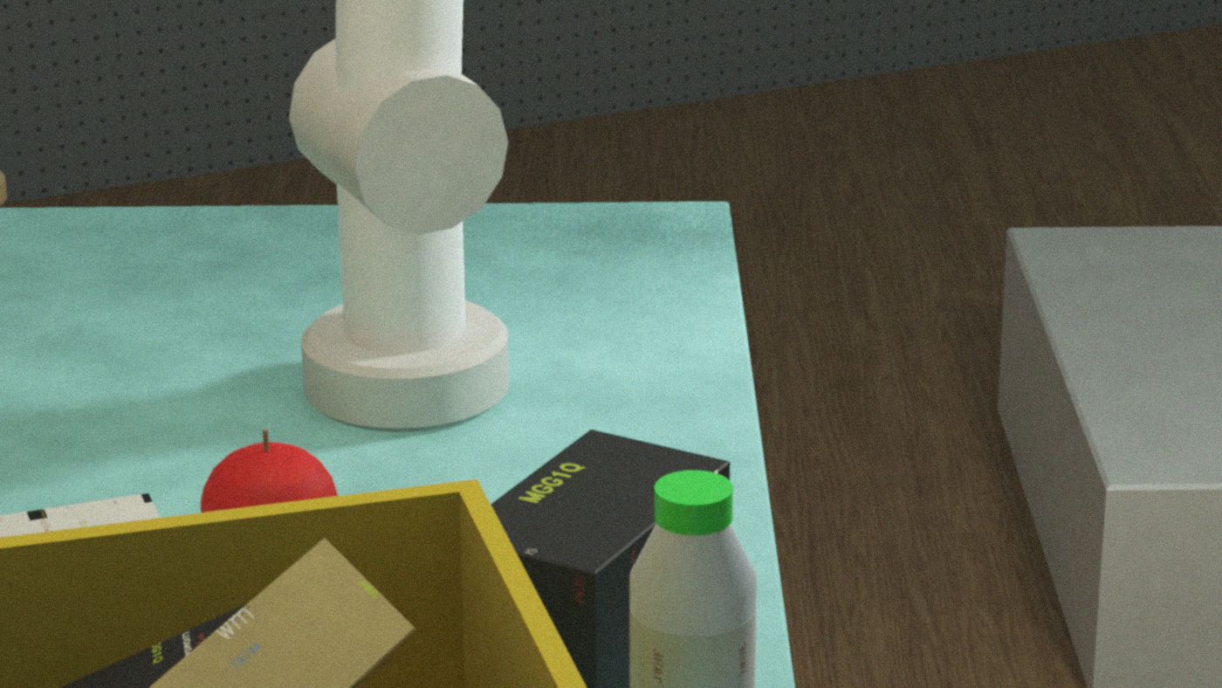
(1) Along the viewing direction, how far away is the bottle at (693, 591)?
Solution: Roughly 1.09 m from the viewpoint.
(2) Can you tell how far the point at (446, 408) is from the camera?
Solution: The camera is 1.44 m from the point at (446, 408).
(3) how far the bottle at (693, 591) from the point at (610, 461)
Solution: Around 0.16 m, point to point.
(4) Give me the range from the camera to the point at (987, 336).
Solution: It's 3.54 m away.
